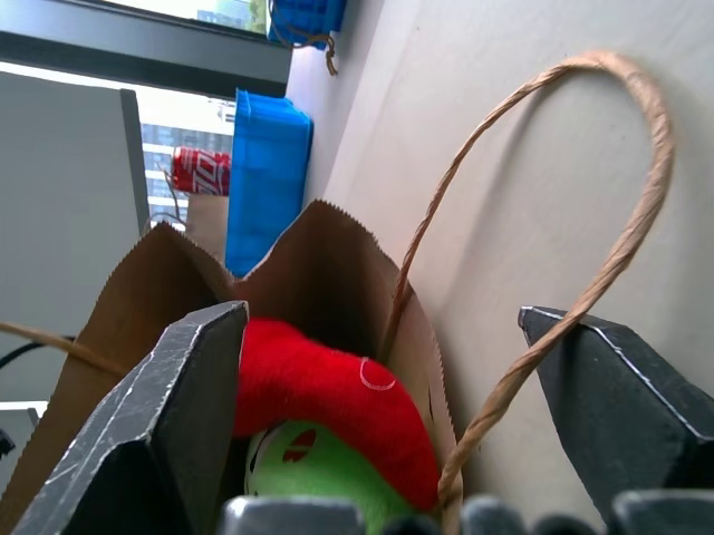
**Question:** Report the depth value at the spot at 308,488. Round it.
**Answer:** 5 inches

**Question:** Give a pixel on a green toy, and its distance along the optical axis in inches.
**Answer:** 307,474, 5 inches

